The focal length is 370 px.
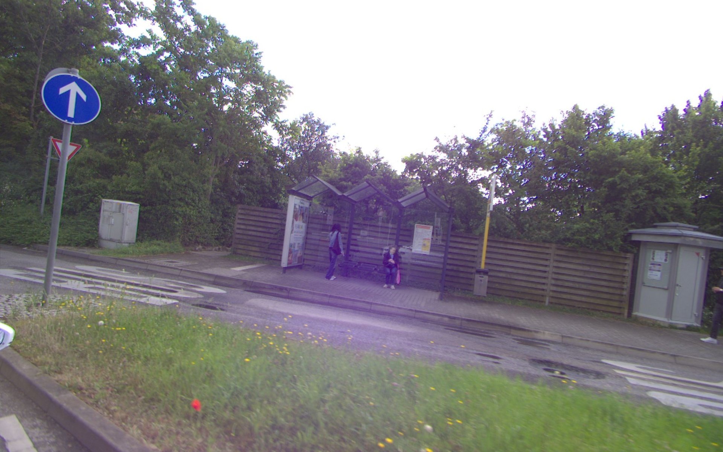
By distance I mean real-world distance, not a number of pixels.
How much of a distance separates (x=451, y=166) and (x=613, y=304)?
602 centimetres

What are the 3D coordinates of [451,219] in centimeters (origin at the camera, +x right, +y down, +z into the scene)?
(231, -43, 971)

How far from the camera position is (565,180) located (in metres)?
12.6

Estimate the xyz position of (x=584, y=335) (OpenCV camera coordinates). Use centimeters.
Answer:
(461, 199, 773)

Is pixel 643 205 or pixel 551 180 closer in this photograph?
pixel 643 205

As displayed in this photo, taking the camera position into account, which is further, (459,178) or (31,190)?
(31,190)

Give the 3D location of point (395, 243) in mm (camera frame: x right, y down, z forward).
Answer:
(1031, 236, 12020)

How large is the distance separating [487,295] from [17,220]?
14307mm

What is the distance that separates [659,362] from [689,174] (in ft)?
27.7

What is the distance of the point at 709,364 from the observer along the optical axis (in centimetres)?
704

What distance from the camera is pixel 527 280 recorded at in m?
11.2

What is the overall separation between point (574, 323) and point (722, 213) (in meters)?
7.95

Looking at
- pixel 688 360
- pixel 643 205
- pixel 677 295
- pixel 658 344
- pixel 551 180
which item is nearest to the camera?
pixel 688 360

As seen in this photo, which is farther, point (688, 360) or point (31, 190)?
point (31, 190)

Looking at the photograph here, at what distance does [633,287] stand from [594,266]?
1635 mm

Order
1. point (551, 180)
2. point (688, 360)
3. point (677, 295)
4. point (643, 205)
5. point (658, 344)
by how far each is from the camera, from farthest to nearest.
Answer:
1. point (551, 180)
2. point (643, 205)
3. point (677, 295)
4. point (658, 344)
5. point (688, 360)

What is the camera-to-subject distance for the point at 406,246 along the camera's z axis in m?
11.9

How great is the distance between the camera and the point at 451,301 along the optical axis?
9.65 m

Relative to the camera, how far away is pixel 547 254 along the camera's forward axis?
1111cm

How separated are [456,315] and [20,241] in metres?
12.4

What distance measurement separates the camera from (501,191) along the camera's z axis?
11682 mm

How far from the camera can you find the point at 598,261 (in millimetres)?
10823

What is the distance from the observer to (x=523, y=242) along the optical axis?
1120 cm
